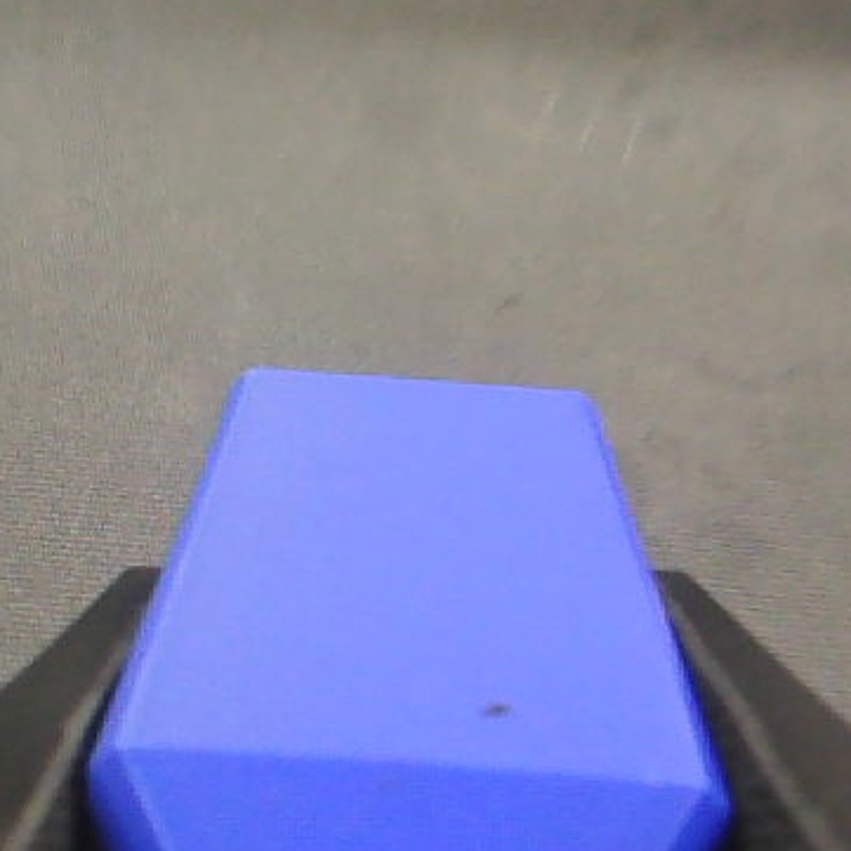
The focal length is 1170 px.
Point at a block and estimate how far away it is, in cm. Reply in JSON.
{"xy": [401, 743], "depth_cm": 8.5}
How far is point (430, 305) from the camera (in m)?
0.454
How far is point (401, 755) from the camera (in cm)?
8.4
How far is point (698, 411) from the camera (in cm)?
43.0
